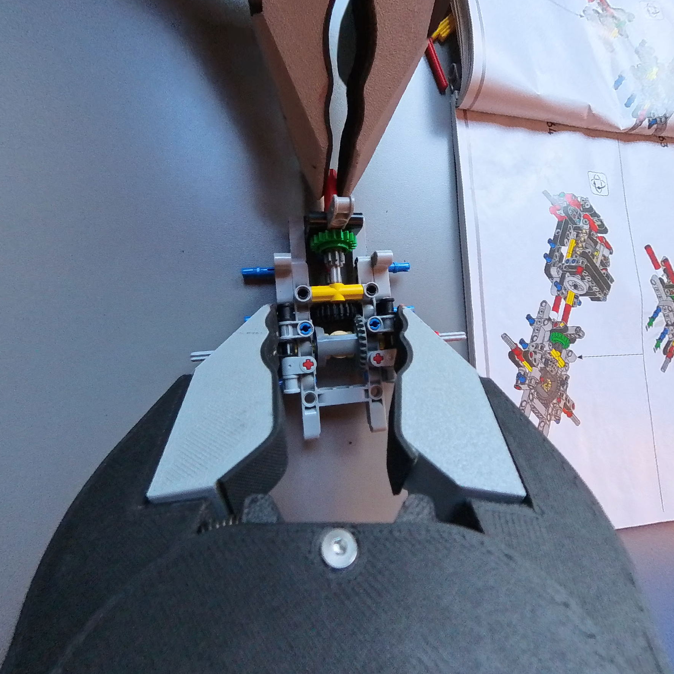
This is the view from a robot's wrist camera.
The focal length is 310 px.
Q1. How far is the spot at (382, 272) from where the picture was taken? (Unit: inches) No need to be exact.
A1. Approx. 6 inches

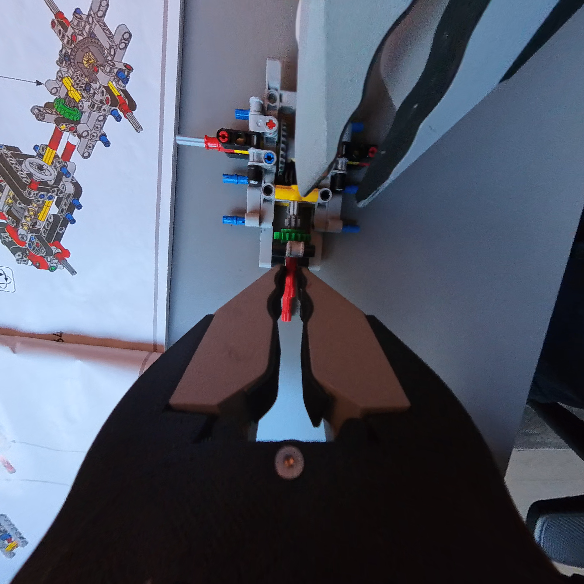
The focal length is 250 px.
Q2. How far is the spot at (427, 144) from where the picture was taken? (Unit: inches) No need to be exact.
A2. Approx. 4 inches

